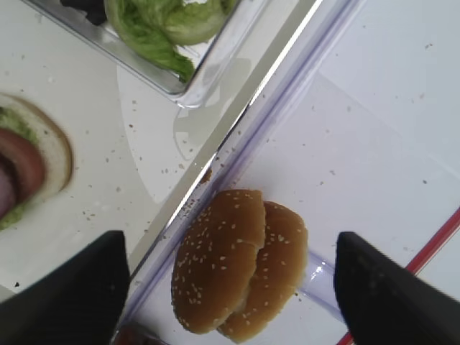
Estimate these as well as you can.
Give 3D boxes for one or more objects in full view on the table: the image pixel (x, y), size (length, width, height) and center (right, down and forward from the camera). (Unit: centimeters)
1. sesame seed bun: [215, 264], [7.6, 3.8, 9.6], [-0.8, 4.2, 22.8] cm

